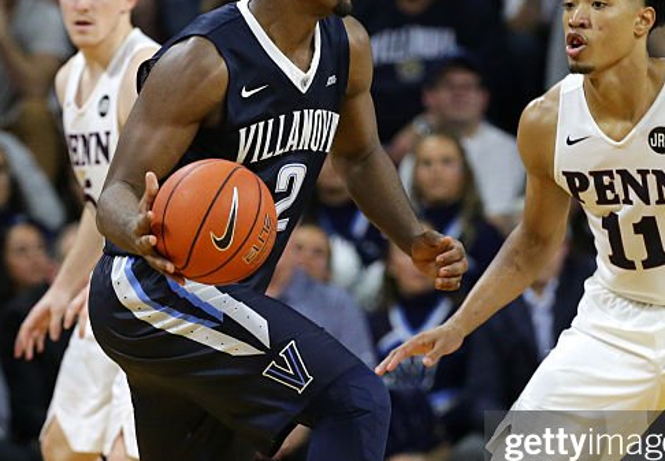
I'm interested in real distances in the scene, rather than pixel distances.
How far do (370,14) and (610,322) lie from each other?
11469 millimetres

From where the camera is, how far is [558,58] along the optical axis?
816 inches

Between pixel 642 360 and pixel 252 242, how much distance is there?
5.88 ft

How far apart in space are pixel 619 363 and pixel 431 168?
28.1 feet

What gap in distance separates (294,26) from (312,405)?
95cm

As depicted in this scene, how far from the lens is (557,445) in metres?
10.3

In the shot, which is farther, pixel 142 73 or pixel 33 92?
pixel 33 92

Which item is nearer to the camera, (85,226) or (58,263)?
(85,226)

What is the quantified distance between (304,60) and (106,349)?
0.83m

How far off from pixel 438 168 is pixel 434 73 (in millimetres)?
2061

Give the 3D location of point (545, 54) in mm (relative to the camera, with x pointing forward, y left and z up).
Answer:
(21422, -1121, 929)

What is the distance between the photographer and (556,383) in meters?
10.3

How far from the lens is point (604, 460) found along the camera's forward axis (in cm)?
1039

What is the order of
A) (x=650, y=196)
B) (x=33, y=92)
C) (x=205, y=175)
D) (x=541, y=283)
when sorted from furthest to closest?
(x=33, y=92)
(x=541, y=283)
(x=650, y=196)
(x=205, y=175)

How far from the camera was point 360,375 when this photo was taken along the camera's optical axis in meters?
9.20

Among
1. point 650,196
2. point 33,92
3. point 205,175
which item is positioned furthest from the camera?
point 33,92

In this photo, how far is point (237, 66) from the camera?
9.29m

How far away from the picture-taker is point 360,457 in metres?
9.10

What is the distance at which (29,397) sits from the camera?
1892cm

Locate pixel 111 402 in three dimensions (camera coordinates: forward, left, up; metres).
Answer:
(12.29, 0.67, -0.52)

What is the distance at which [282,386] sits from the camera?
29.7 ft

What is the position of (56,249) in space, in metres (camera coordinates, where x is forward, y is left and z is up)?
(19.91, 1.35, -0.09)

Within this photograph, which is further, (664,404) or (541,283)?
(541,283)
